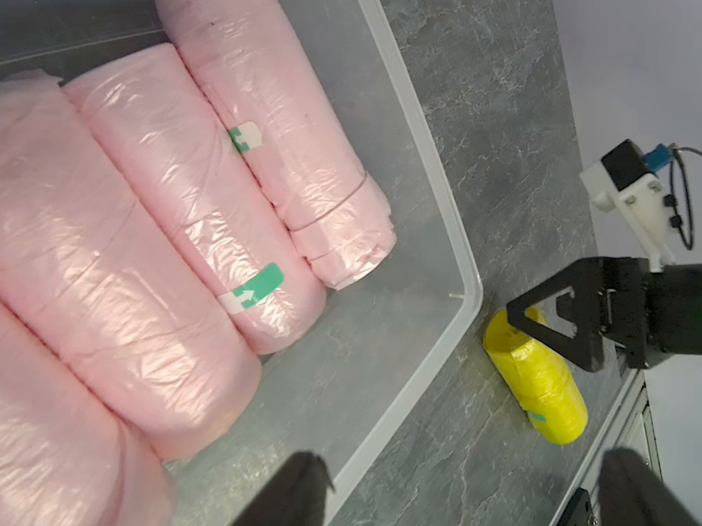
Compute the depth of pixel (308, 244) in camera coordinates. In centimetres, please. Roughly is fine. That's 22 centimetres.
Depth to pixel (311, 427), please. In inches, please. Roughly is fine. 11 inches, roughly.
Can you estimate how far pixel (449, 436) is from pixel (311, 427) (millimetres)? Just about 123 millimetres.
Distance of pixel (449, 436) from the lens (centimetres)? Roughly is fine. Around 36 centimetres.
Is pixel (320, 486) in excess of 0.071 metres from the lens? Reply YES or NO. YES
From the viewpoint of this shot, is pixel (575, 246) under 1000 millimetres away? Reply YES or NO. YES
